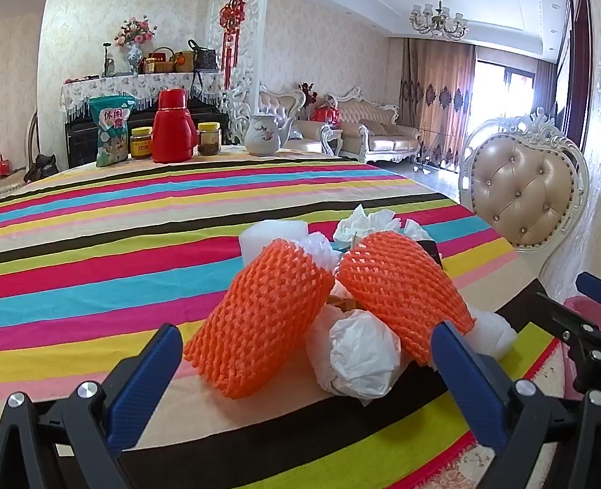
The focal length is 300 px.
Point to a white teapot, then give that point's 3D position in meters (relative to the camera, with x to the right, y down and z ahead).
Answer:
[263,134], at (-0.122, -0.364, 0.948)

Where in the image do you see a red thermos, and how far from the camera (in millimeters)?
(171, 127), 814 millimeters

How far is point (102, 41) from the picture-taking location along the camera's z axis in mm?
1823

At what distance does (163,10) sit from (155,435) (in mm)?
3404

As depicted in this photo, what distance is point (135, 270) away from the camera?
35.3cm

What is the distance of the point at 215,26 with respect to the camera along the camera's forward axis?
94.69 inches

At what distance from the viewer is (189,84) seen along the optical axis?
2416 millimetres

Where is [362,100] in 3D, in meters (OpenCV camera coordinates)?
(1.084, -2.525, 4.766)

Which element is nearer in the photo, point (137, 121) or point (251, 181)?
point (251, 181)

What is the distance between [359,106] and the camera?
4.67 meters

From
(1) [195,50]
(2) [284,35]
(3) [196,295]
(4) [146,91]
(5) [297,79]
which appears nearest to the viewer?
(3) [196,295]

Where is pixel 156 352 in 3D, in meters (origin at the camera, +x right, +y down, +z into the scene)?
(-0.051, 0.038, 0.092)

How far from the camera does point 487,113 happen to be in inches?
163.02

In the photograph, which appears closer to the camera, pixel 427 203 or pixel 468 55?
pixel 427 203

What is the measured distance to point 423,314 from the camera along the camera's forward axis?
0.20m

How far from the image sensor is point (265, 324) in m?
0.20

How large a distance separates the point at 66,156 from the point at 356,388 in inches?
109.75

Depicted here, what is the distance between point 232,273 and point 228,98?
111.24 inches

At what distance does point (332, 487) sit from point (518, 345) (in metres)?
0.26

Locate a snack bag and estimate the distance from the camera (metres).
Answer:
(114, 131), 0.797 metres
